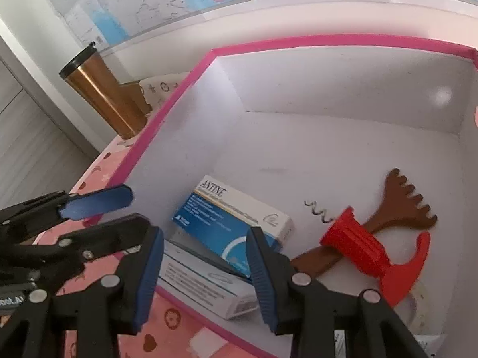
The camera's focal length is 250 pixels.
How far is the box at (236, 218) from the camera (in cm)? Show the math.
True size ≈ 5.9 cm
Edges: (213, 251), (252, 197)
Apparent size = sqrt((252 - 213)^2 + (251 - 197)^2) = 67 px
Depth = focal length * true size / apparent size = 250 * 5.9 / 67 = 22.0 cm
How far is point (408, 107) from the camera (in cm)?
17.6
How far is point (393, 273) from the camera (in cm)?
12.2
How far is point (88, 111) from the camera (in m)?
1.15
